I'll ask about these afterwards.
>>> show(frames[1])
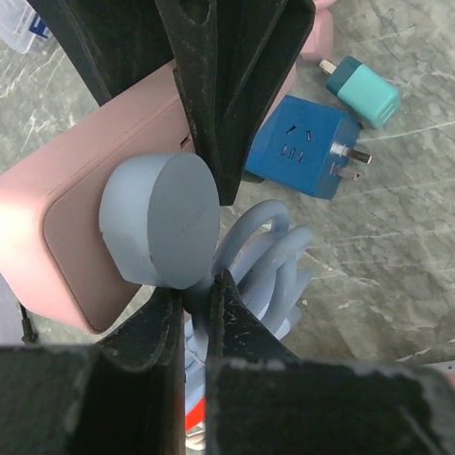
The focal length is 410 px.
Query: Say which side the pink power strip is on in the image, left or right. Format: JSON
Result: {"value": "left"}
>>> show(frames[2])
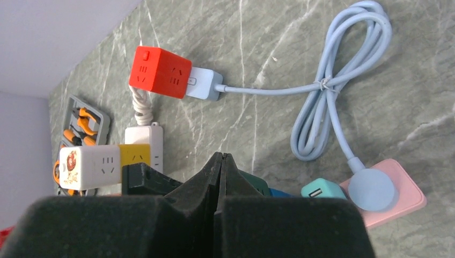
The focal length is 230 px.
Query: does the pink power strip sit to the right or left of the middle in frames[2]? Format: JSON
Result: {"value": "right"}
